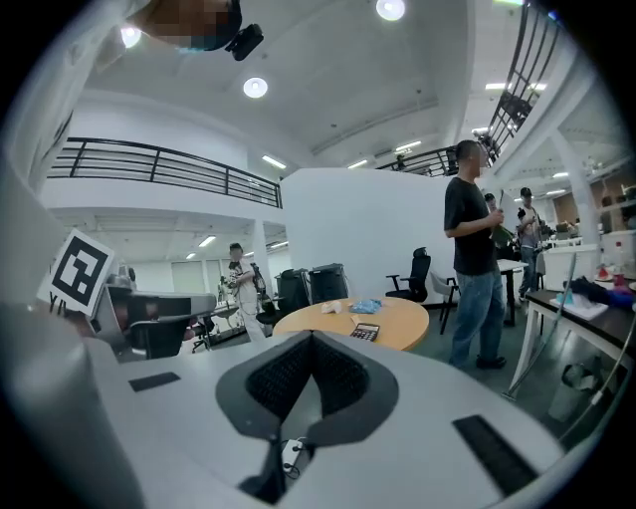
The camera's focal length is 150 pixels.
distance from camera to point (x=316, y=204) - 3.3 m.
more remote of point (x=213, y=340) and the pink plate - Not in frame.
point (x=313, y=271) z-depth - 2.5 m.
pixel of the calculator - (x=365, y=333)
